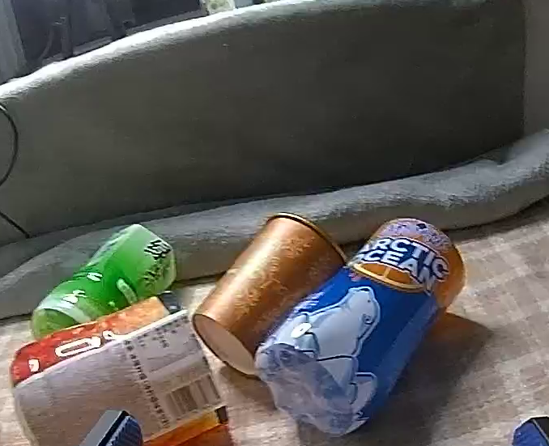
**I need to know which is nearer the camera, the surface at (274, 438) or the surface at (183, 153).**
The surface at (274, 438).

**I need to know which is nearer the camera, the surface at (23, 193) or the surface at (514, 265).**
The surface at (514, 265).

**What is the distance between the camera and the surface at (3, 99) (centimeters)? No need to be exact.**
39 cm.

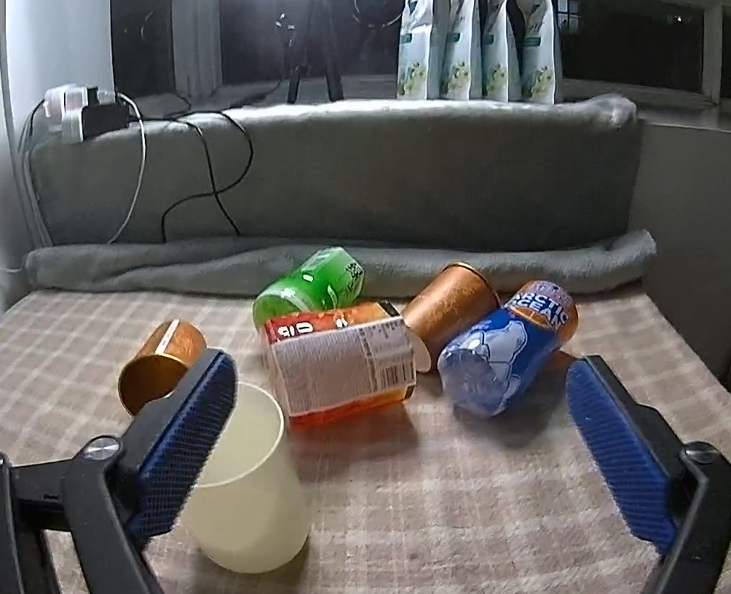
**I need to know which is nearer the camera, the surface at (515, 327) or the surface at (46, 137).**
The surface at (515, 327).

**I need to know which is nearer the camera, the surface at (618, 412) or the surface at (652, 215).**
The surface at (618, 412).

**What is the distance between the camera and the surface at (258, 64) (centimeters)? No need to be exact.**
113 cm.

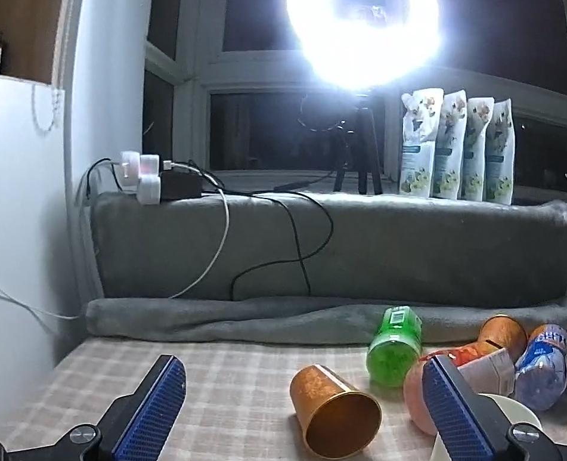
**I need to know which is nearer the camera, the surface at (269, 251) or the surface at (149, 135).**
The surface at (269, 251).

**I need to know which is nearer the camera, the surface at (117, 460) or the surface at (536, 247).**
The surface at (117, 460).

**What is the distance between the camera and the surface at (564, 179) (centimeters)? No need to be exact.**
121 cm.

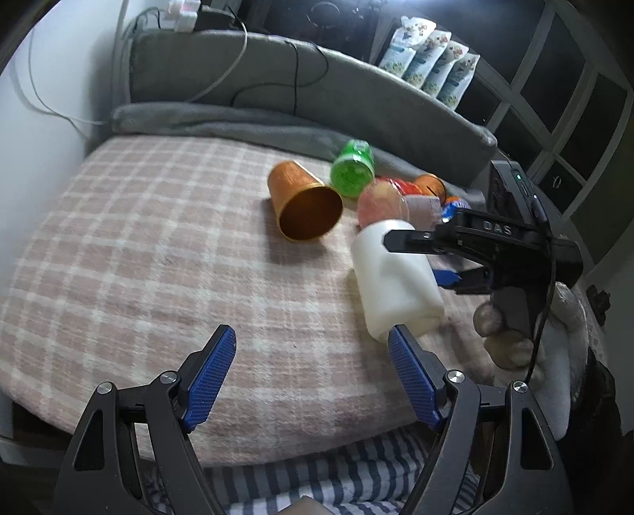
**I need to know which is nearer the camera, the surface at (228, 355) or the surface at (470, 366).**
The surface at (228, 355).

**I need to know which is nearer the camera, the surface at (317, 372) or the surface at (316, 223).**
The surface at (317, 372).

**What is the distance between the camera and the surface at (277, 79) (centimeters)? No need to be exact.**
32 cm.

